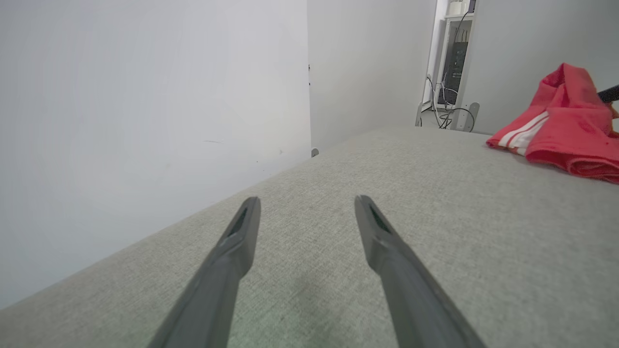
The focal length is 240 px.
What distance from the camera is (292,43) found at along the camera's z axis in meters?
0.458

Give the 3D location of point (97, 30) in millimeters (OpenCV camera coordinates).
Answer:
(-233, -148, 247)

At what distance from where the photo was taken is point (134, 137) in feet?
0.988

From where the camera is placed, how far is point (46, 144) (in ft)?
0.786

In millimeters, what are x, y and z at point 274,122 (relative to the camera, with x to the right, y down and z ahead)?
(-69, -86, 472)

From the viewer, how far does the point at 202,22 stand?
1.070 ft

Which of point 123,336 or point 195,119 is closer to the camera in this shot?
point 123,336

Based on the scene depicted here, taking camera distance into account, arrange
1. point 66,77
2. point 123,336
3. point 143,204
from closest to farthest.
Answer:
point 123,336 → point 66,77 → point 143,204

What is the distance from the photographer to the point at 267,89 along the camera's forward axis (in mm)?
441

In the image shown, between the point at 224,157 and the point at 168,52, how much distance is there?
0.569ft

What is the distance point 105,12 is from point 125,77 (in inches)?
2.73

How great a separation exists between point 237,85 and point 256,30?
0.098m

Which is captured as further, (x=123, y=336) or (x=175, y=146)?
(x=175, y=146)

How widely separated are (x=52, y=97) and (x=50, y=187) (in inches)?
3.92

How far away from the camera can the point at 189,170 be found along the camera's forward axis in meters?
0.365

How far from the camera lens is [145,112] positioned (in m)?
0.304

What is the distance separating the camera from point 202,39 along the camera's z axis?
1.095 feet

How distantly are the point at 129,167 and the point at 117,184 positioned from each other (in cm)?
2.5

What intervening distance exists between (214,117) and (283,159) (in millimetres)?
179

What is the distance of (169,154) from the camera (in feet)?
1.113

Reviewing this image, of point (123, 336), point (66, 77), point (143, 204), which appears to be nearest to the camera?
point (123, 336)

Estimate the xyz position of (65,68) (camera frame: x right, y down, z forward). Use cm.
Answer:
(-25.9, -10.2, 23.6)

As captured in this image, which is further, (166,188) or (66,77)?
(166,188)
